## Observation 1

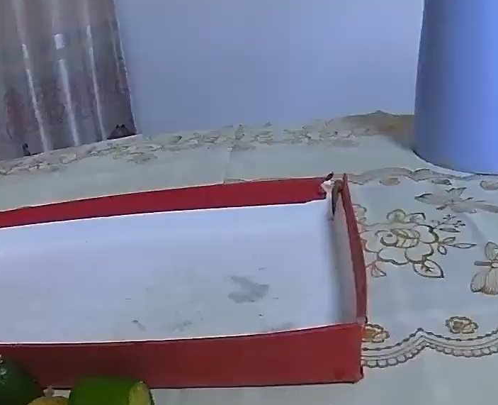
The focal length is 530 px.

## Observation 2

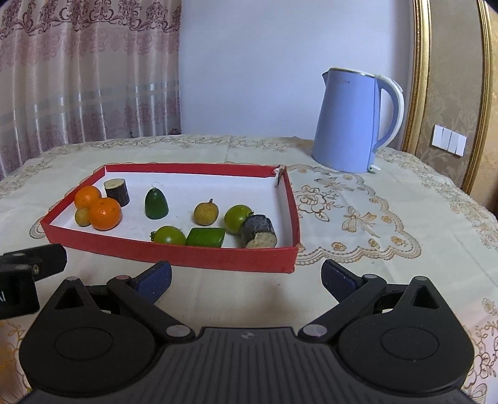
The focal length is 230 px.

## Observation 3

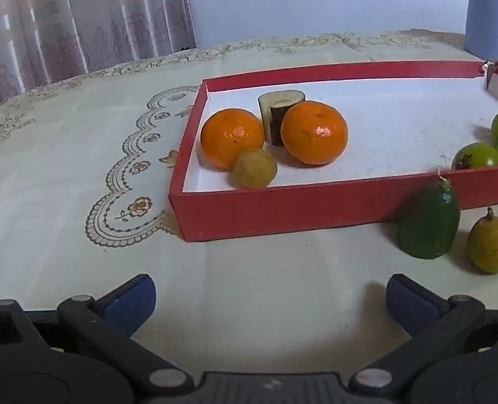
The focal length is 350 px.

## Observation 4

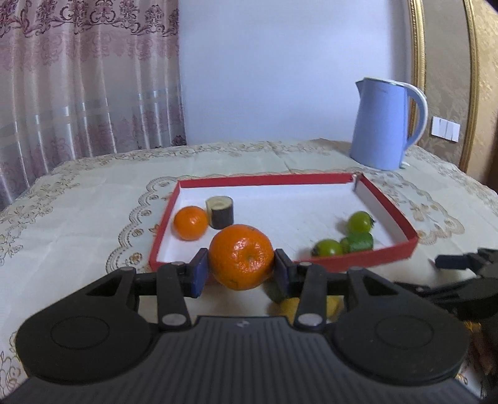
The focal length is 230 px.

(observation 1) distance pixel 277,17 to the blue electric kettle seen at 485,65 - 0.810 m.
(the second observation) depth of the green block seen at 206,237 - 0.219 m.
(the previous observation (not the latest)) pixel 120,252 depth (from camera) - 0.199 m.
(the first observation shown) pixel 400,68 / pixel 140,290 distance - 0.968 m.
